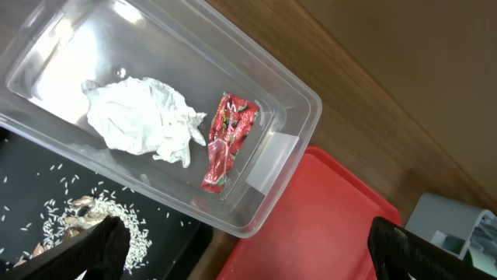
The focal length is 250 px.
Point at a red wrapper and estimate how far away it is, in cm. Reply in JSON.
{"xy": [227, 140], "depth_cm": 34.6}
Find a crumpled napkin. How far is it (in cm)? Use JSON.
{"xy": [140, 120], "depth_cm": 29.3}
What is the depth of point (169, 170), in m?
0.338
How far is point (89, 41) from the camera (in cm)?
30.4
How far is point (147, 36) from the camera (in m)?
0.324
